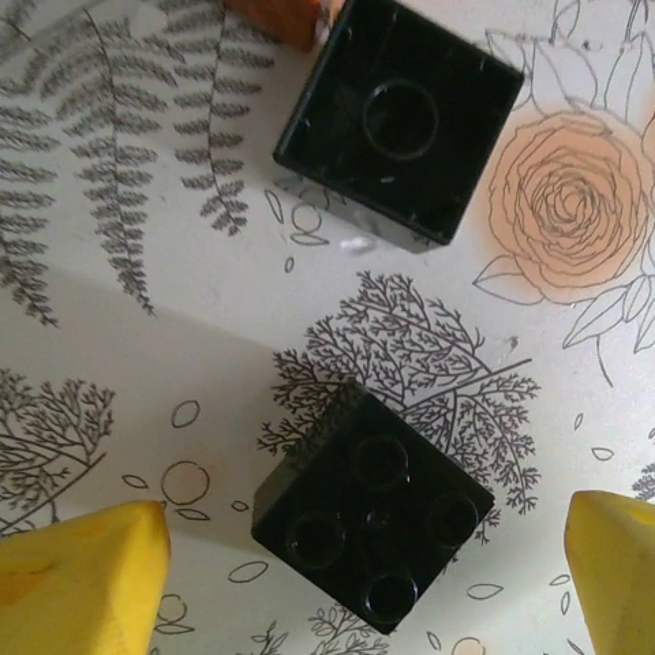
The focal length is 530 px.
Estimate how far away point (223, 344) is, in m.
0.103
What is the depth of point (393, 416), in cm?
9.0
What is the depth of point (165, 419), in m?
0.102
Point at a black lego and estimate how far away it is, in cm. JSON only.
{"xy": [366, 508], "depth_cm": 9.0}
